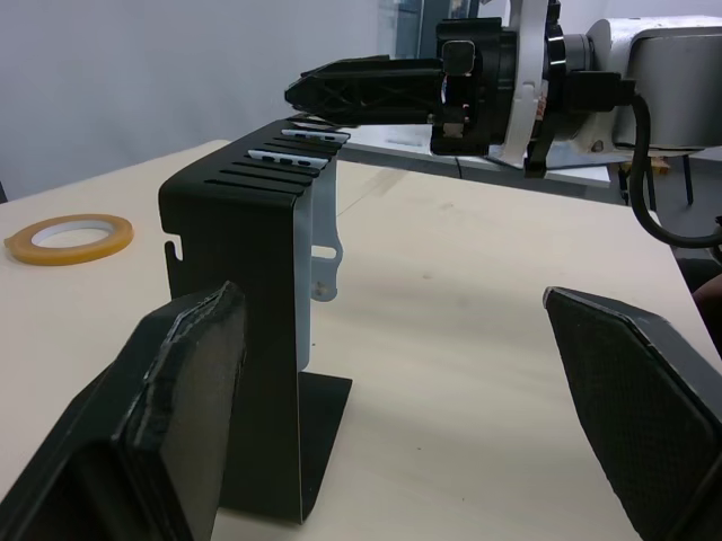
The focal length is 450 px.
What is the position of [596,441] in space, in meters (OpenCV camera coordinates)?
(0.045, 0.032, 0.083)

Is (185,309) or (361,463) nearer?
(185,309)

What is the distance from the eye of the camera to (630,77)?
0.197m

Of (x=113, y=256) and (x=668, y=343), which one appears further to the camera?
(x=113, y=256)

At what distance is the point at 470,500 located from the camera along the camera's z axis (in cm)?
23.1

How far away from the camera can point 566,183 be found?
2.817ft

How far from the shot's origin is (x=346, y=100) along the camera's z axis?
20.7cm

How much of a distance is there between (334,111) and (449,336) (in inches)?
8.49

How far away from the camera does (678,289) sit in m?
0.452

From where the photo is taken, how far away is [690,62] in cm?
18.6

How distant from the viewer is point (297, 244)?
153 millimetres

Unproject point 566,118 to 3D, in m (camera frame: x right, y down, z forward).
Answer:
(0.101, -0.073, 0.210)

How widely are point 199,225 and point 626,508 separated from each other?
0.139m

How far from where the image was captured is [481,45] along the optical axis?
19.5 cm

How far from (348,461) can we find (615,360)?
207 millimetres

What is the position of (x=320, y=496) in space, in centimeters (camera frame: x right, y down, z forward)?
(-1.9, 11.9, 23.2)

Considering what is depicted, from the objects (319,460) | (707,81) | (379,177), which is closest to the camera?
(707,81)

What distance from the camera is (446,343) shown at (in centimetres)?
35.2

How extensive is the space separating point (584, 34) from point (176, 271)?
223 mm

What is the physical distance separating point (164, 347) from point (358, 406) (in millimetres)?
242

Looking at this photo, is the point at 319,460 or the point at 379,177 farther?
the point at 379,177

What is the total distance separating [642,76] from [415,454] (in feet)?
0.739

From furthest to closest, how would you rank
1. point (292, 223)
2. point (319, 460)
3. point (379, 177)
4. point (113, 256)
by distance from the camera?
point (379, 177) → point (113, 256) → point (319, 460) → point (292, 223)
